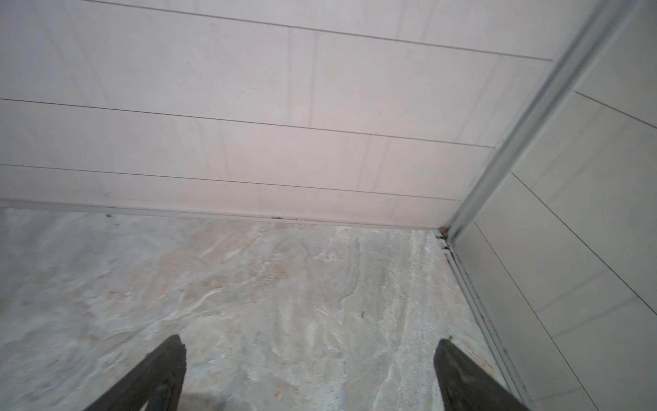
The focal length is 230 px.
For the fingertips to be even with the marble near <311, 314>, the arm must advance 21 cm.
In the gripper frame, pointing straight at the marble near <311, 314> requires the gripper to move down.
